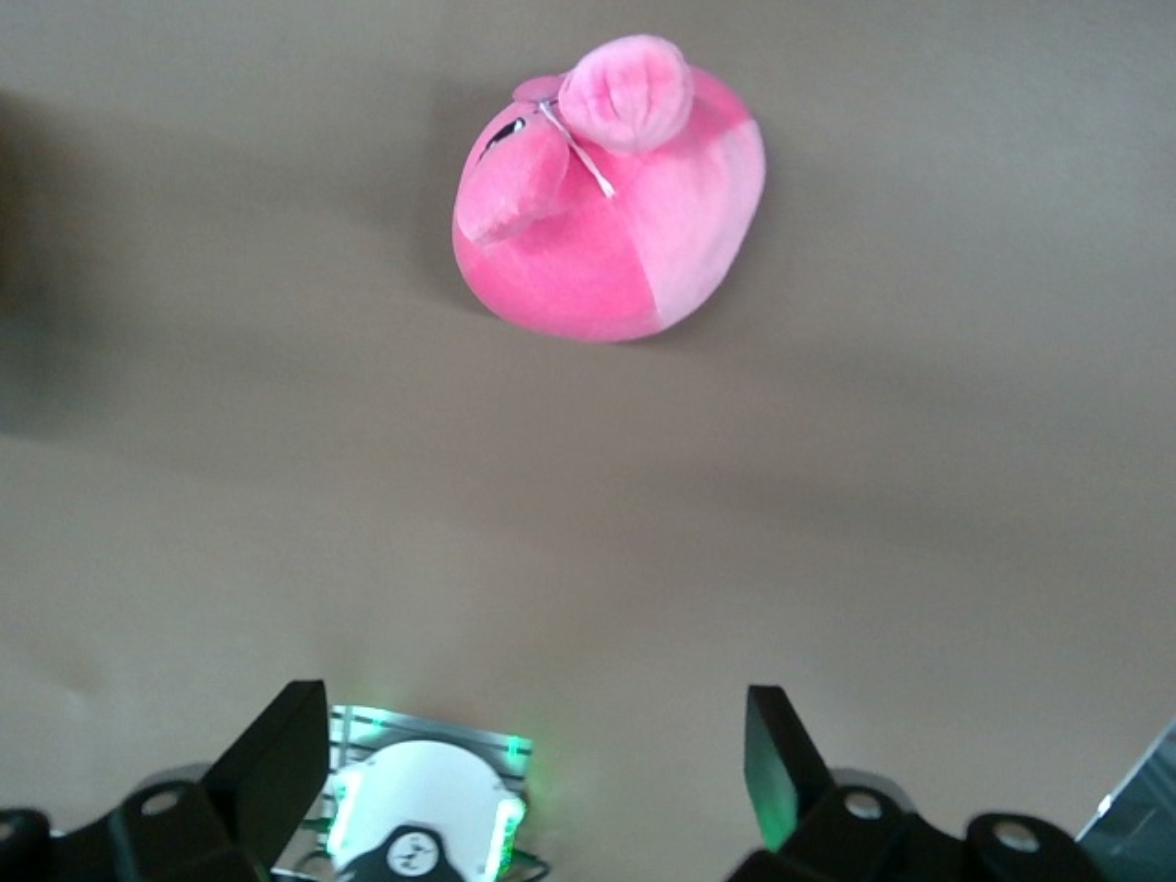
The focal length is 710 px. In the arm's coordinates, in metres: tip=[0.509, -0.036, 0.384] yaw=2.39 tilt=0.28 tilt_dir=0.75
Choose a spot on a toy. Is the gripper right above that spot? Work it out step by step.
Toy: at (607, 203)
Going straight down, the gripper lands at: (582, 321)
Gap right in the image ≈ 0.016 m
Gap up in the image ≈ 0.093 m
Image right, in the arm's axes = (cos(yaw), sin(yaw)) = (cos(2.39), sin(2.39)) = (-0.731, 0.683)
Image up, in the arm's axes = (-sin(yaw), cos(yaw)) = (-0.683, -0.731)
Move = gap right × image right + gap up × image up = 0.016 × (-0.731, 0.683) + 0.093 × (-0.683, -0.731) = (-0.075, -0.057) m
Goal = tip + move = (0.509, -0.036) + (-0.075, -0.057) = (0.434, -0.093) m
Length of the move = √((-0.075)² + (-0.057)²) = 0.094 m
Lined up (within 0.02 m)? 0.094 ≥ 0.02, so no
